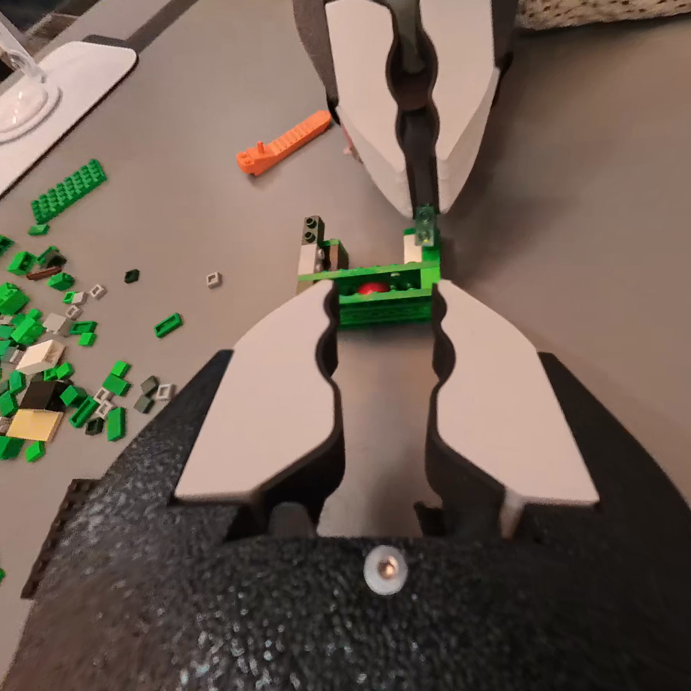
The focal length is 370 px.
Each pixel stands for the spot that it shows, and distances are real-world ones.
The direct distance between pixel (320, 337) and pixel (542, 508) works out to 6.2 cm.
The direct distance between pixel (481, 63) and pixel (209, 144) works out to 23.2 cm.
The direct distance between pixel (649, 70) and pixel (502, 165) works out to 10.3 cm.
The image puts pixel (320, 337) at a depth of 9.9 cm.
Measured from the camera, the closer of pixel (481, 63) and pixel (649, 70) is pixel (481, 63).
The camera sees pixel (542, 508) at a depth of 6.1 cm.
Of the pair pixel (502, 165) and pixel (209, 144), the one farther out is pixel (209, 144).
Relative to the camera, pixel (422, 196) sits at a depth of 19.6 cm.
